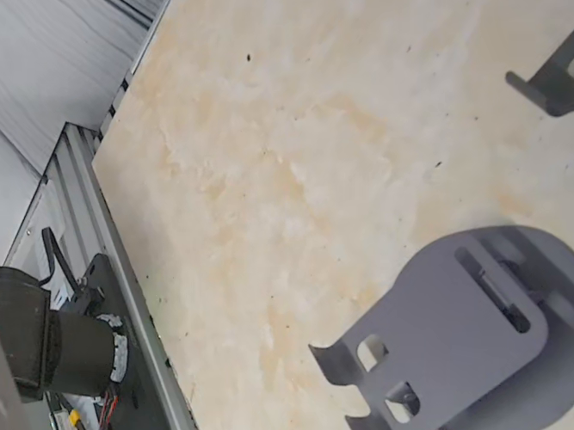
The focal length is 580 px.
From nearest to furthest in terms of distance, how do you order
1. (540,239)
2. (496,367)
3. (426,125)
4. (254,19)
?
(496,367) → (540,239) → (426,125) → (254,19)

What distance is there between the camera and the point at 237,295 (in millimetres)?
380

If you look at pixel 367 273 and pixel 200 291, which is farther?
pixel 200 291

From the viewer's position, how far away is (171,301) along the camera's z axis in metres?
0.428

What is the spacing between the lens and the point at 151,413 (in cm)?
39.4

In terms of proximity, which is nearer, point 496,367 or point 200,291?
point 496,367

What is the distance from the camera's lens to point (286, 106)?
0.389 m

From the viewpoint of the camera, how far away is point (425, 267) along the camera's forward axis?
0.921ft

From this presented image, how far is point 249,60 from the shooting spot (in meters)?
0.425

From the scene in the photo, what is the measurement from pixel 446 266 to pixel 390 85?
0.343ft

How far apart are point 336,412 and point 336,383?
32 millimetres

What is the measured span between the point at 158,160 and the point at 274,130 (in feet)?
0.425

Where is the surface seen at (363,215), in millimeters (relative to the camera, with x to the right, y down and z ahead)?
(34, 2, 330)

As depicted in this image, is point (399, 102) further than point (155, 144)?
No

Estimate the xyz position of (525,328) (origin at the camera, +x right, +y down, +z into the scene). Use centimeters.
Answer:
(8.2, 4.1, 25.4)

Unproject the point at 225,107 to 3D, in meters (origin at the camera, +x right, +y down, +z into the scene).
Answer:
(-0.047, -0.070, 0.433)

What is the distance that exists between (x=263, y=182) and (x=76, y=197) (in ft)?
0.889

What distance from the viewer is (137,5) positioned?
59.3 cm

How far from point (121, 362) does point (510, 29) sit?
30.1cm

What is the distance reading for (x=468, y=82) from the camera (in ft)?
1.016

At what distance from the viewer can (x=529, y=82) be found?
0.271 m

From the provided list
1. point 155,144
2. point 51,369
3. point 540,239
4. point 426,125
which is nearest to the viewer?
point 540,239

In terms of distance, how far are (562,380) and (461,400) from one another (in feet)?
0.106
